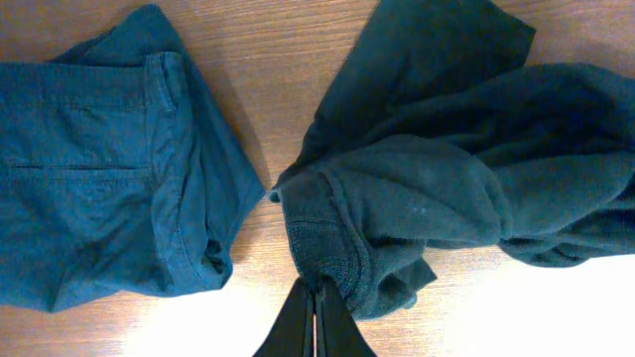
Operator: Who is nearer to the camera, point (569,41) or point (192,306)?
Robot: point (569,41)
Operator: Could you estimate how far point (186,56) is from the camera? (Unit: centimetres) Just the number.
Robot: 29.6
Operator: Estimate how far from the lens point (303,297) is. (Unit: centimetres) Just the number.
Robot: 7.8
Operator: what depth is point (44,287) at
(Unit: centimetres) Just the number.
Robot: 29.2
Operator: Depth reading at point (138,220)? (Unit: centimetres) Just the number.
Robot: 30.7
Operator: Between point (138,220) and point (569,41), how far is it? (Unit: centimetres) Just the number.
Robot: 42.2
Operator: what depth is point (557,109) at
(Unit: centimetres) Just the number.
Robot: 27.2
